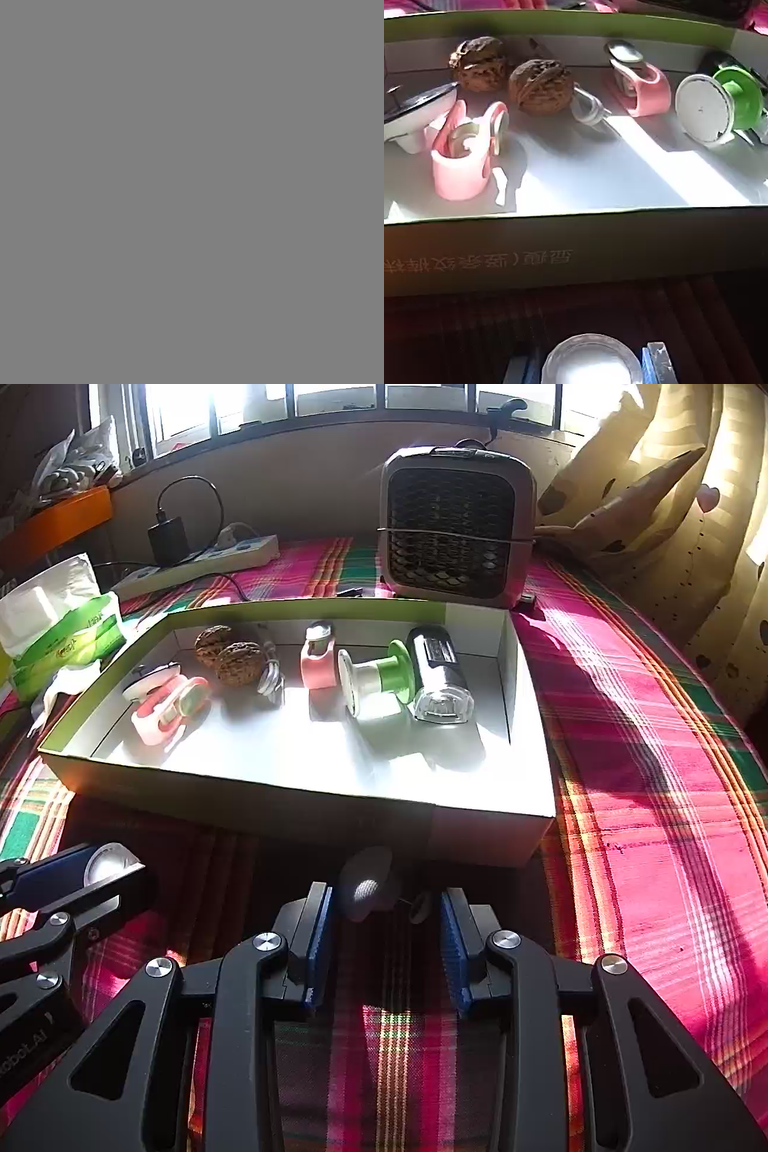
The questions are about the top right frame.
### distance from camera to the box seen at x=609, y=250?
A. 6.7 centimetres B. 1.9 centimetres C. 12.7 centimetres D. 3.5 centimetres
C

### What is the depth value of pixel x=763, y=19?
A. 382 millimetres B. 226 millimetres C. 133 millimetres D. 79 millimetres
A

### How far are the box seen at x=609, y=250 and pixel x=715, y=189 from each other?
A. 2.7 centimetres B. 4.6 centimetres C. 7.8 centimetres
C

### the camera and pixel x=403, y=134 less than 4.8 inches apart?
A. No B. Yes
A

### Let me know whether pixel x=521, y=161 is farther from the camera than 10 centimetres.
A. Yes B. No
A

